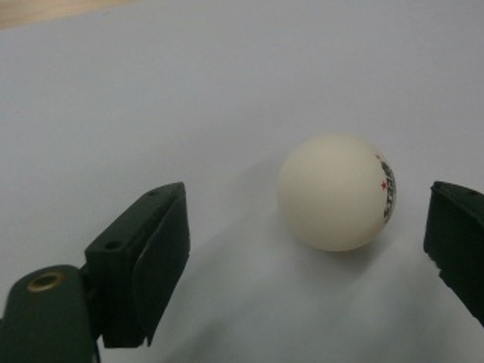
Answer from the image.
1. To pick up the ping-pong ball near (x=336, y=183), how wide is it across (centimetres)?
3.7 centimetres
